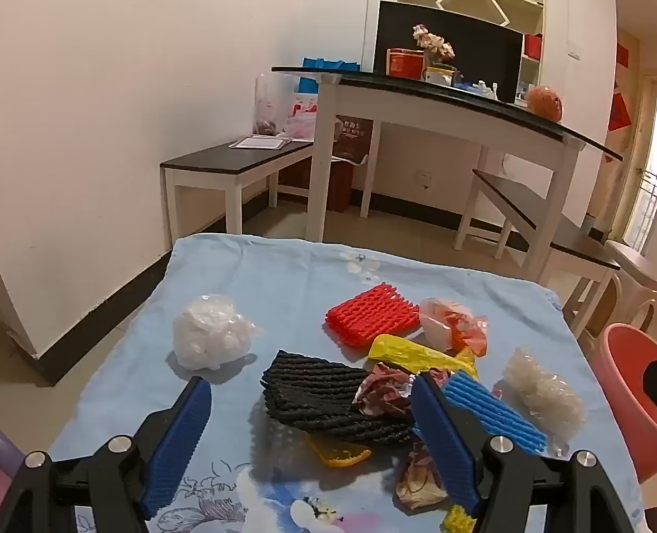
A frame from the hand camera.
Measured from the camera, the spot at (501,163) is 1.605 m away.
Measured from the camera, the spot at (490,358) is 0.297 m away.
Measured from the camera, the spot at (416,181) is 1.868 m away.
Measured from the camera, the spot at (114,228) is 0.822 m away.
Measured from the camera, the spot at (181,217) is 1.101 m away.
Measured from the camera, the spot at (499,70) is 1.197 m away.
